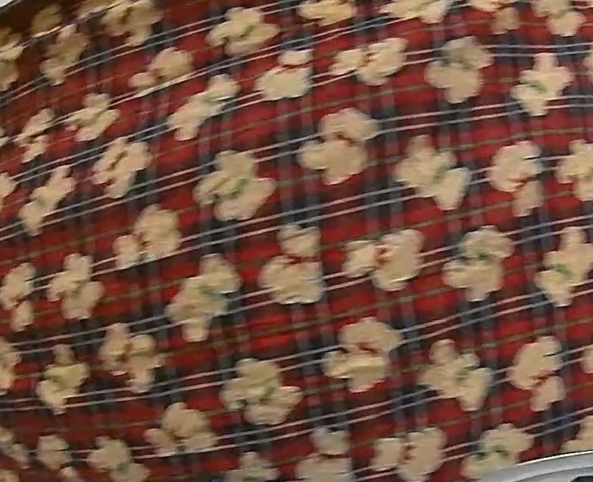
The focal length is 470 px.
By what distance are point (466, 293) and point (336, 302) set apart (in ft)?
0.43

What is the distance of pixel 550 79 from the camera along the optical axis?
0.46 meters

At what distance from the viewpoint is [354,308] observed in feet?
1.49

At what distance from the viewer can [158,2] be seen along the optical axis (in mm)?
524

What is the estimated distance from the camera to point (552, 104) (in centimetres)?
45.8

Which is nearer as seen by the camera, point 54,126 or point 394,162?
point 394,162

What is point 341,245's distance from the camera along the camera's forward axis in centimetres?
45.9

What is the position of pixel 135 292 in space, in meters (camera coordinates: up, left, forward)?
(-0.046, 0.172, 0.474)

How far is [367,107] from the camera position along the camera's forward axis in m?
0.46

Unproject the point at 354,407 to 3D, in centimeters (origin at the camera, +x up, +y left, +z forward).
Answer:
(-16.8, -5.7, 44.7)

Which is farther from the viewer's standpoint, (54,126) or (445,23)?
(54,126)

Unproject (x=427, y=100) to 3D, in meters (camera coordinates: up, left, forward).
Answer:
(0.152, -0.128, 0.460)

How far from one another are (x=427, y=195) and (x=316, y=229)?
0.381ft

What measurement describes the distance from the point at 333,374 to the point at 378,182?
0.649 ft

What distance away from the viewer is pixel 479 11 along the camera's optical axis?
1.493 feet

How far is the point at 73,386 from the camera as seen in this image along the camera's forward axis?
1.576 feet

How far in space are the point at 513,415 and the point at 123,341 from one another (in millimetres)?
431

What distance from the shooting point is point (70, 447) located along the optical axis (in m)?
0.48

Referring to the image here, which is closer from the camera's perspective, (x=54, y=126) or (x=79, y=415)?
(x=79, y=415)

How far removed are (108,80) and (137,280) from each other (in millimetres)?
269

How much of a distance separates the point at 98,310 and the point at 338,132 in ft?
1.02
